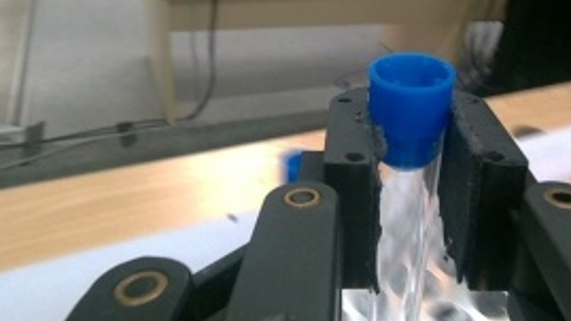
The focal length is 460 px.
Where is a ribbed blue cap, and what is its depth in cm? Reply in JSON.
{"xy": [410, 107], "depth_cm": 9.7}
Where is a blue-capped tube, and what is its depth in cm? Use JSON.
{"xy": [408, 164], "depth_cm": 10.1}
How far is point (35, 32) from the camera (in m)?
2.053
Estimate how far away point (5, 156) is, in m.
1.339
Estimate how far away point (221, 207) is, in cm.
35.5
